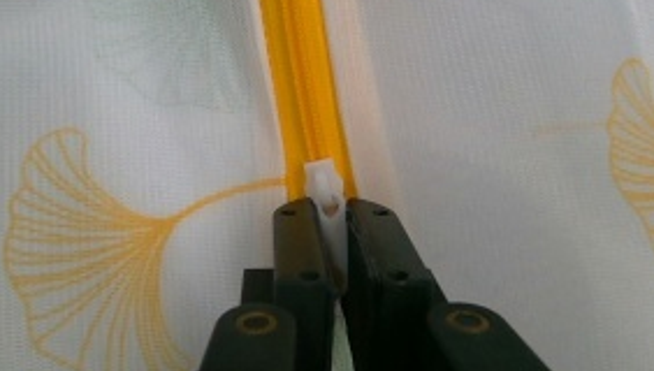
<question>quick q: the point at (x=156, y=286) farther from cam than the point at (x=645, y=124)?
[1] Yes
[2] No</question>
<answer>[2]</answer>
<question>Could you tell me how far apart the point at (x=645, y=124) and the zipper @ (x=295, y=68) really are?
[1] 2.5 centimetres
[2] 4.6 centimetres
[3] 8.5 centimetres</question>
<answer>[3]</answer>
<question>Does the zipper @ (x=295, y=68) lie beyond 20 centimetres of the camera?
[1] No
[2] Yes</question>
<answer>[1]</answer>
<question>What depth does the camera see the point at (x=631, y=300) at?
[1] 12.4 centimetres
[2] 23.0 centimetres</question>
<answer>[1]</answer>
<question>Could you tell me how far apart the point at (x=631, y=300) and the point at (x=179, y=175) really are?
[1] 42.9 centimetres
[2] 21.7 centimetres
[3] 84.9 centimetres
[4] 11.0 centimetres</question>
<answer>[4]</answer>
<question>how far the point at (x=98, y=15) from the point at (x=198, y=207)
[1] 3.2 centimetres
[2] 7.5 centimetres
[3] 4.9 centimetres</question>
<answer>[3]</answer>
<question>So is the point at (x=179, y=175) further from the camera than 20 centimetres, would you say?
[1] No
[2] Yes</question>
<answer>[1]</answer>
